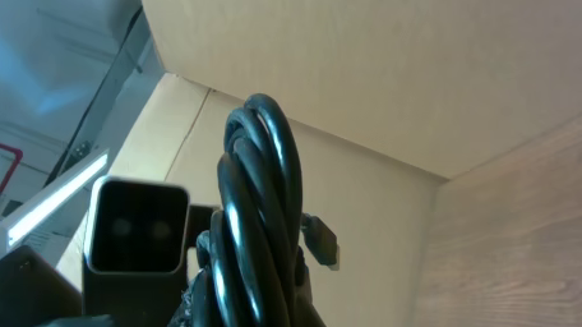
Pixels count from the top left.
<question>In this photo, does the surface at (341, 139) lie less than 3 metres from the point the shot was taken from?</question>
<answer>yes</answer>
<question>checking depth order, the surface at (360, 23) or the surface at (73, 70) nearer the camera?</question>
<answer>the surface at (360, 23)</answer>
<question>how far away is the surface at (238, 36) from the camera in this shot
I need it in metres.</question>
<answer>0.755 metres</answer>
